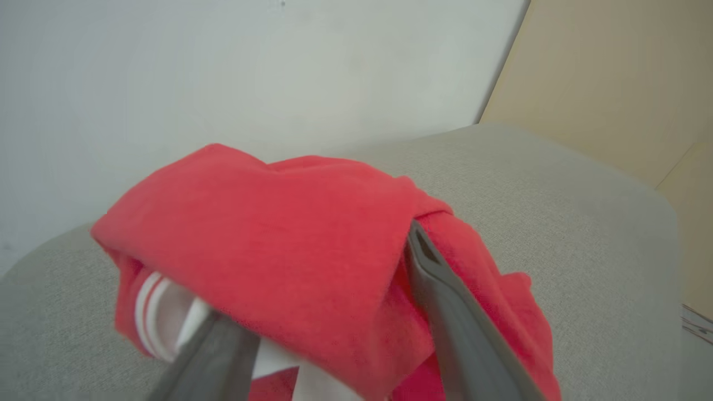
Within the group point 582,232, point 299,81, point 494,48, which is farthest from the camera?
point 494,48

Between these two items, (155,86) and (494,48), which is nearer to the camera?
(155,86)

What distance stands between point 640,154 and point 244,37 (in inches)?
32.64

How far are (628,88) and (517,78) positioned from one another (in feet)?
0.804

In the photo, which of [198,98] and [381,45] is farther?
[381,45]

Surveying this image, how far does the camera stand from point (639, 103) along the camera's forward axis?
55.6cm

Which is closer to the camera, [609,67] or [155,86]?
[155,86]

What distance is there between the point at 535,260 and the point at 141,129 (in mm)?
535

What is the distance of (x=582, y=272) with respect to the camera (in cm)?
31.1

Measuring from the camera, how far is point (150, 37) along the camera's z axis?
0.315m

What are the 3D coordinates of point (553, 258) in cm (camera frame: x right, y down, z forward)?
(23.8, 7.0, 32.1)

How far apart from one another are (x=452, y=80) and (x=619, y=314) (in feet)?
2.195

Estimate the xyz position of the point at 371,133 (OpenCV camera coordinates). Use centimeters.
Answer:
(3.9, -16.3, 66.9)

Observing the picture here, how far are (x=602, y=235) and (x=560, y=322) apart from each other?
193 mm

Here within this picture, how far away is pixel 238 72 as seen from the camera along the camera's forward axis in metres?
0.407

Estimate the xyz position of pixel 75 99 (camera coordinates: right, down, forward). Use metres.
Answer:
(-0.327, -0.118, 0.301)

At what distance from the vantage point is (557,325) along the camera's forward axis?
9.75 inches

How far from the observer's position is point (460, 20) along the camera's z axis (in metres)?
0.640

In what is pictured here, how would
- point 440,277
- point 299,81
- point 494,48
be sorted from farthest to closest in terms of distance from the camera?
1. point 494,48
2. point 299,81
3. point 440,277

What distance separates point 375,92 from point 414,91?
5.24 inches

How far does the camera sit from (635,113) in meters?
0.565

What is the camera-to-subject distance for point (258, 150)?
51.1 cm

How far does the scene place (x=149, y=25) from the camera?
12.16 inches
